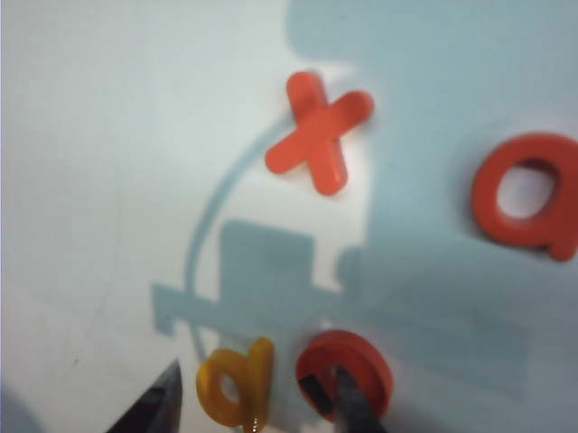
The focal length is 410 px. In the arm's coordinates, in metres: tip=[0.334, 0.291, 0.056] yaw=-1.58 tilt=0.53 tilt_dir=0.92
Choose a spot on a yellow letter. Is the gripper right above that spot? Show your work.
Yellow letter: at (237, 383)
Where the gripper would land: (294, 334)
Offset right in the picture: about -0.017 m
Offset up in the picture: about -0.019 m
Picture right, in the arm's axes = (cos(yaw), sin(yaw)) = (cos(-1.58), sin(-1.58)) = (-0.009, -1.000)
Picture up, in the arm's axes = (-sin(yaw), cos(yaw)) = (1.000, -0.009)
Move = offset right * picture right + offset up * picture up = -0.017 * (-0.009, -1.000) + (-0.019) * (1.000, -0.009) = (-0.019, 0.017) m
Target = tip + move = (0.334, 0.291) + (-0.019, 0.017) = (0.315, 0.308) m
Distance to move = sqrt((-0.019)^2 + 0.017^2) = 0.025 m
Lined up (within 0.02 m)? 0.025 >= 0.02, so no
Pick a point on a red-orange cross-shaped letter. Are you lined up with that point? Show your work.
Red-orange cross-shaped letter: at (318, 133)
Where the gripper would land: (294, 334)
Offset right in the picture: about 0.007 m
Offset up in the picture: about 0.055 m
Picture right, in the arm's axes = (cos(yaw), sin(yaw)) = (cos(-1.58), sin(-1.58)) = (-0.009, -1.000)
Picture up, in the arm's axes = (-sin(yaw), cos(yaw)) = (1.000, -0.009)
Move = offset right * picture right + offset up * picture up = 0.007 * (-0.009, -1.000) + 0.055 * (1.000, -0.009) = (0.055, -0.007) m
Target = tip + move = (0.334, 0.291) + (0.055, -0.007) = (0.389, 0.284) m
Distance to move = sqrt(0.055^2 + (-0.007)^2) = 0.055 m
Lined up (within 0.02 m)? 0.055 >= 0.02, so no
